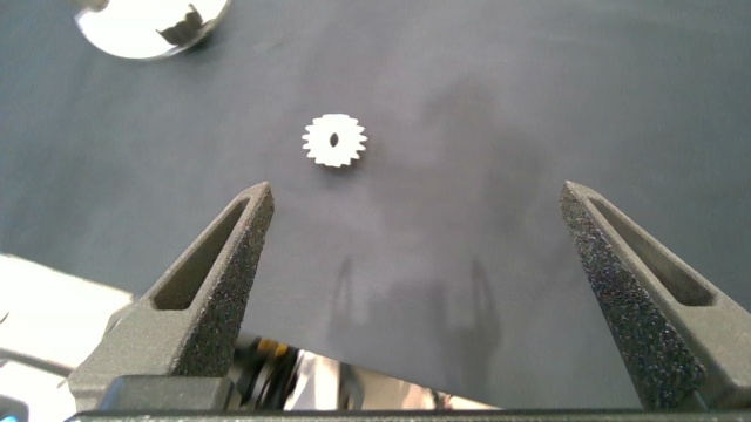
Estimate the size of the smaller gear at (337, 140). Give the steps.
True size ≈ 4.6 cm
Edges: (305, 133), (363, 146)
Size in pixels = √((363 - 305)² + (146 - 133)²) = 59 px
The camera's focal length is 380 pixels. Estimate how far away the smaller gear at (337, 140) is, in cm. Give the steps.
Distance from the camera = focal length · true size / size in pixels = 380 · 4.6 / 59 = 29.6 cm
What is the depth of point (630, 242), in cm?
9.9
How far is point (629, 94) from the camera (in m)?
0.31
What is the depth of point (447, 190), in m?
0.30
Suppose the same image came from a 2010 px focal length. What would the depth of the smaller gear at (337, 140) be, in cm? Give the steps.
Distance from the camera = focal length · true size / size in pixels = 2010 · 4.6 / 59 = 156.7 cm
